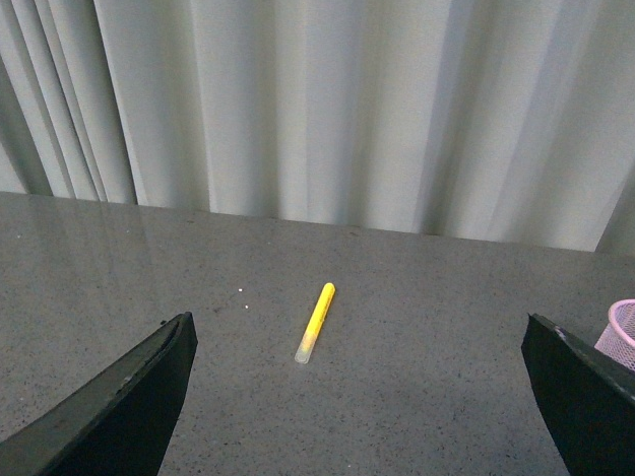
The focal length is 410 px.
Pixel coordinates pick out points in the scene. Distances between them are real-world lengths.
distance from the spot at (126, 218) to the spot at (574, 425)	72 centimeters
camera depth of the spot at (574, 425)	8 centimeters
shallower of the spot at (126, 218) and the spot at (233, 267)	The spot at (233, 267)
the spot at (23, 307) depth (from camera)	49 centimeters
